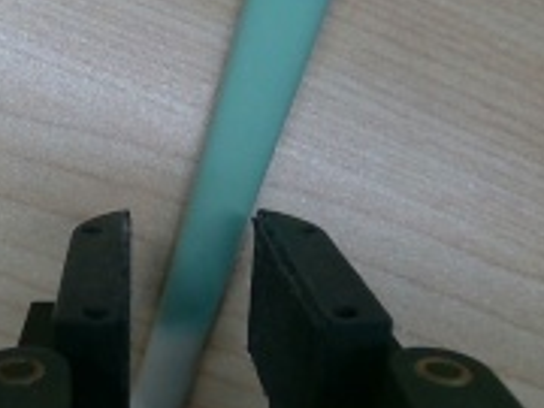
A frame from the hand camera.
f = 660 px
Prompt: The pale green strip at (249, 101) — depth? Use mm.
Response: Around 118 mm

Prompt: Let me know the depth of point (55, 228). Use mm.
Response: Around 114 mm

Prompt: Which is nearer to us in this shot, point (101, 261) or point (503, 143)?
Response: Point (101, 261)

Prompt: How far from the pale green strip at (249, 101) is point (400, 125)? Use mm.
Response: Around 29 mm

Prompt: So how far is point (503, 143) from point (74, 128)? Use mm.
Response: Around 79 mm

